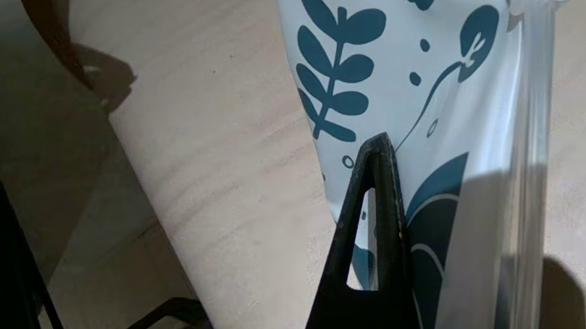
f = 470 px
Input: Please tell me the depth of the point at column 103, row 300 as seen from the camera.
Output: 107.5 cm
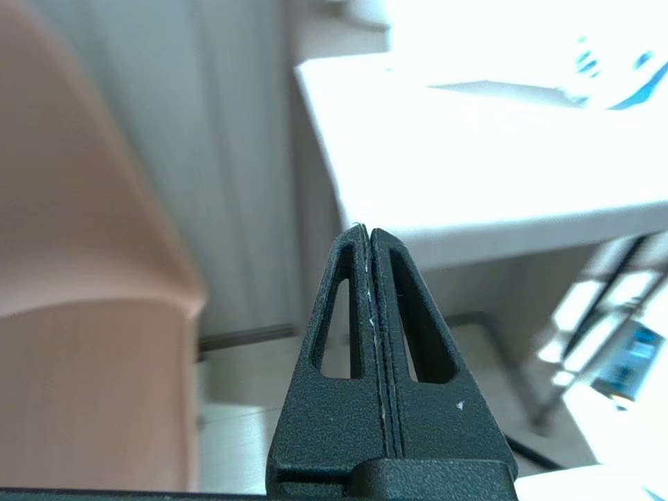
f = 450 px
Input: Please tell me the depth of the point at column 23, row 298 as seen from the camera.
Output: 66.6 cm
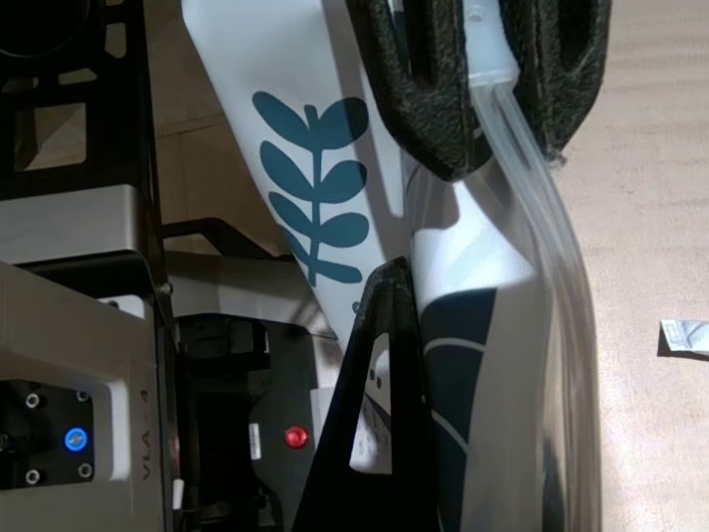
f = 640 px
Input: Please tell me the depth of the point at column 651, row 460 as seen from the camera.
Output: 22.5 cm
